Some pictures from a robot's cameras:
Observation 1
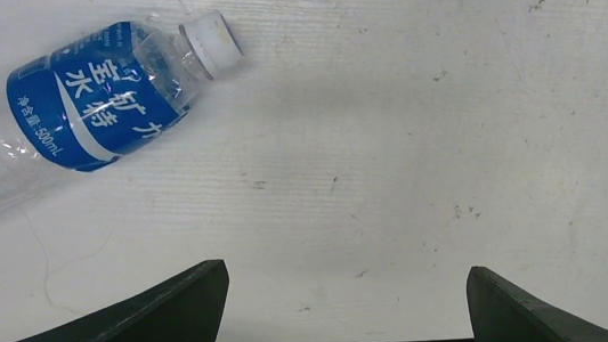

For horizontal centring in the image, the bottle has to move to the right.
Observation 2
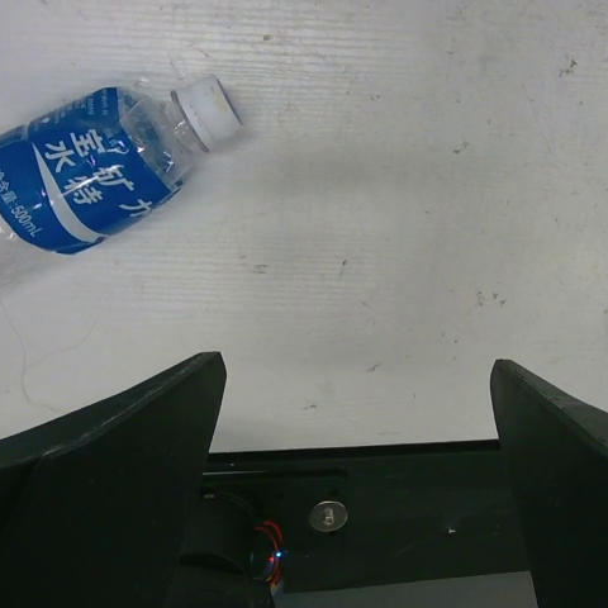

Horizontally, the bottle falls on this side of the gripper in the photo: left
